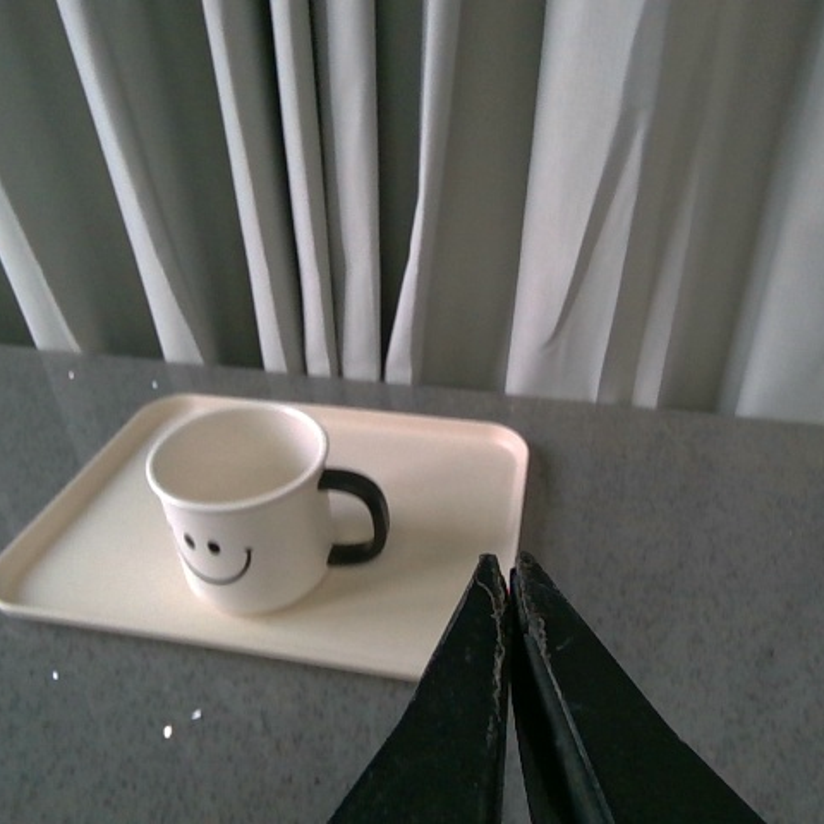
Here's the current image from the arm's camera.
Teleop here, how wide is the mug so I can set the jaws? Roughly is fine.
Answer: 10 centimetres
